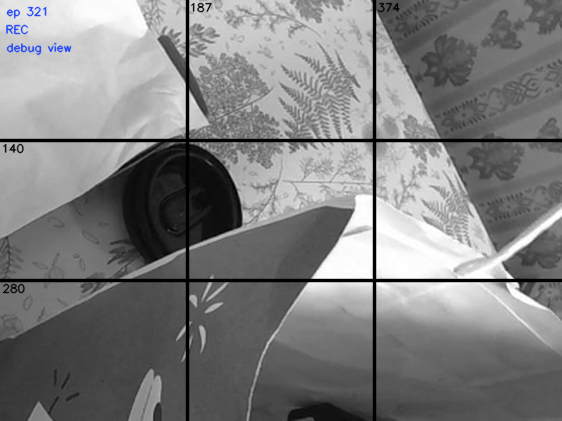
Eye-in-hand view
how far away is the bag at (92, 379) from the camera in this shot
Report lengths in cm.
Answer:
15 cm
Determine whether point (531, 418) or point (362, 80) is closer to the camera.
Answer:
Point (531, 418)
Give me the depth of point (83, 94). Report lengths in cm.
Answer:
33 cm
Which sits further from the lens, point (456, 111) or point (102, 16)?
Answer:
Point (456, 111)
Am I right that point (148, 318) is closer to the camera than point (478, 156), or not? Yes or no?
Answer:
Yes
